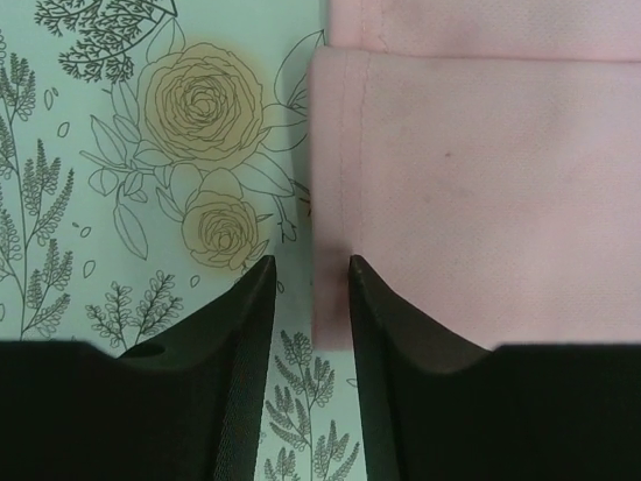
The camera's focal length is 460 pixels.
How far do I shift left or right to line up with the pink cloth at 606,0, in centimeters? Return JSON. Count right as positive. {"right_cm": 9.2}
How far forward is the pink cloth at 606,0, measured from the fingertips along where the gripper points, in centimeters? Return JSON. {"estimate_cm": 5.8}
